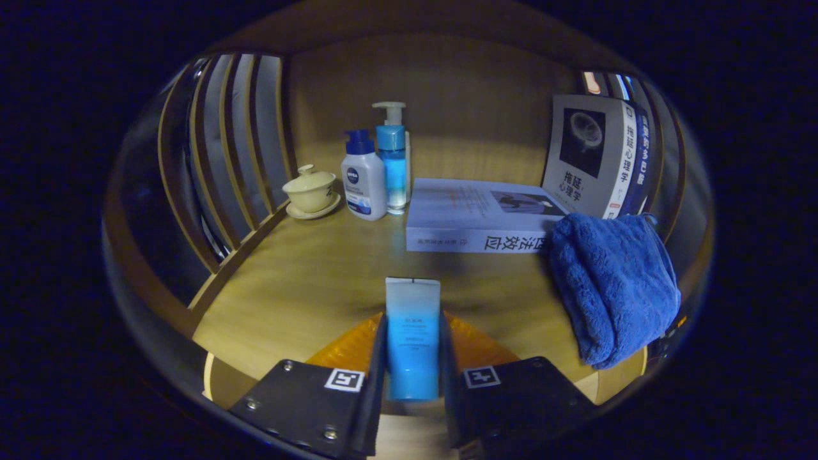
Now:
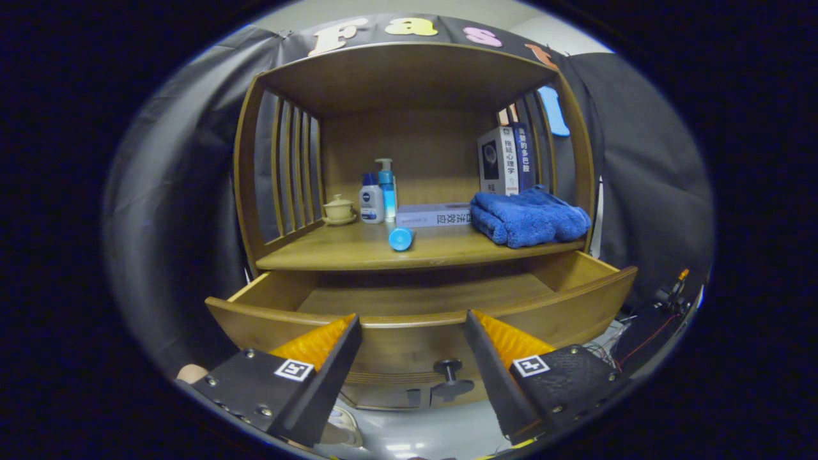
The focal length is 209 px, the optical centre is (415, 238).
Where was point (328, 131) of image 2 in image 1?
[296, 69]
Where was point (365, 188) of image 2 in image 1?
[352, 160]
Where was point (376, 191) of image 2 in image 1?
[371, 166]
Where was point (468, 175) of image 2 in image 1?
[532, 143]
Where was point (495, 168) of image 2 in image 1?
[594, 157]
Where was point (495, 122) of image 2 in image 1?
[578, 82]
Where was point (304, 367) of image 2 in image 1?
on the gripper
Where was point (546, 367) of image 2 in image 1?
on the gripper
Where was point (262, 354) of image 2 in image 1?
on the gripper
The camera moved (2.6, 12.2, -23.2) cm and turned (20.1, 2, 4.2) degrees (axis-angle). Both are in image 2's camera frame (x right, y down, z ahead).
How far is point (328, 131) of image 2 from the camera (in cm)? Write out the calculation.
Same point in image 1: (296, 69)
Lens distortion: too large to triangulate
Depth ≈ 51.7 cm
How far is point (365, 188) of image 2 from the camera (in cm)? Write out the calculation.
Same point in image 1: (352, 160)
Lens distortion: too large to triangulate
Depth ≈ 48.7 cm
